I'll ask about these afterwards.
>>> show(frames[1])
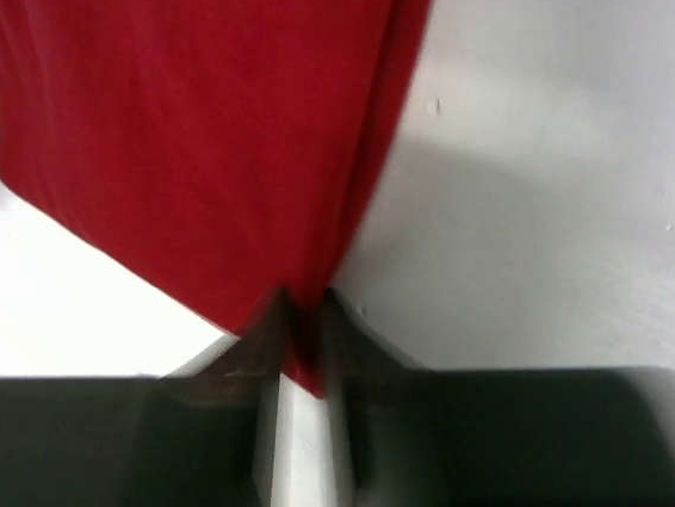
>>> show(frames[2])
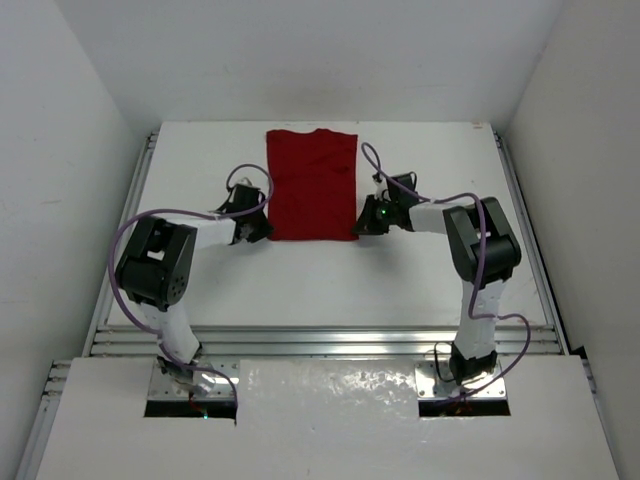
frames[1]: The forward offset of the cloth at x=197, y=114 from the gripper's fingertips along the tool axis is 5.3 cm.
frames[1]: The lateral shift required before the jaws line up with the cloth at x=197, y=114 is 3.6 cm left.
